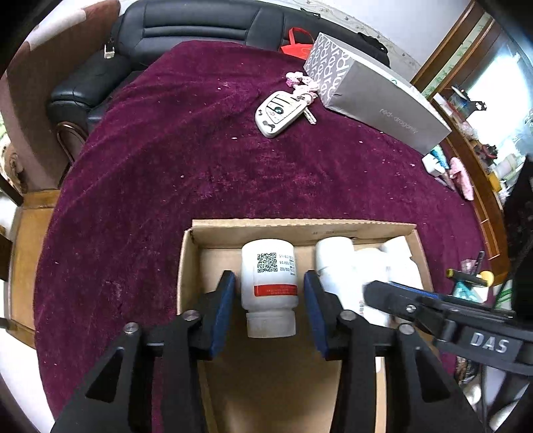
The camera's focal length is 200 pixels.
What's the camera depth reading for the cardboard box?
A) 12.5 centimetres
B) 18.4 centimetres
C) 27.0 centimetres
A
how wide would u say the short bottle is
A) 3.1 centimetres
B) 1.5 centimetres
A
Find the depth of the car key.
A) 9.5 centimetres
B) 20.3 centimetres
B
